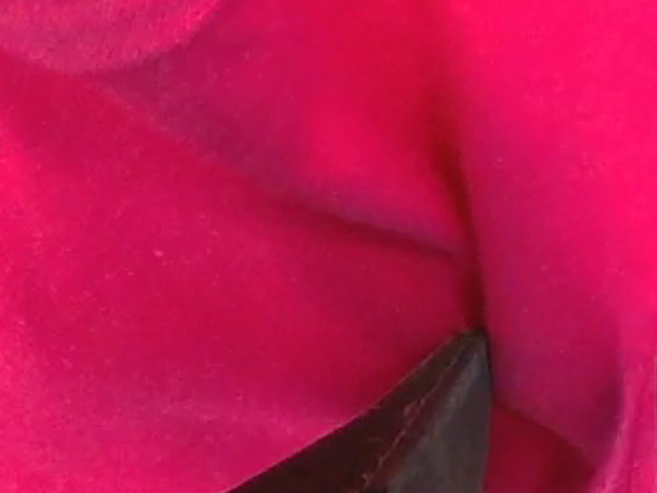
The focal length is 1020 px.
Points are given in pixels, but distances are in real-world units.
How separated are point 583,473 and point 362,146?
6.5cm

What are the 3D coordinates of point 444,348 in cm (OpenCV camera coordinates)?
(1.6, 1.4, 13.8)

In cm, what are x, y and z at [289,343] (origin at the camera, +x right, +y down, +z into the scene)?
(-0.4, 1.3, 13.9)

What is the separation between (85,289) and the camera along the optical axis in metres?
0.134

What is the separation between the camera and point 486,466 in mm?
154

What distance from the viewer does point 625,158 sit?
0.135m

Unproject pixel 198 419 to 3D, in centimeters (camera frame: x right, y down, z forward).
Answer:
(-1.6, 2.3, 14.4)

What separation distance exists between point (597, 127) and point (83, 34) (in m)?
0.063

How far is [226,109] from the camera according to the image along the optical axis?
126 millimetres

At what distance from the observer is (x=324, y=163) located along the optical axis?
129 mm

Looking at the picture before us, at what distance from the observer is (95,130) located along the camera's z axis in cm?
12.8

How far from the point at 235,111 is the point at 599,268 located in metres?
0.054

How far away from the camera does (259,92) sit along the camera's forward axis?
0.125 meters

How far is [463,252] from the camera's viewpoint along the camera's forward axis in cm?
14.0

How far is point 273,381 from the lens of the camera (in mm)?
141

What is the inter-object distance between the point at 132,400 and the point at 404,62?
0.183 ft
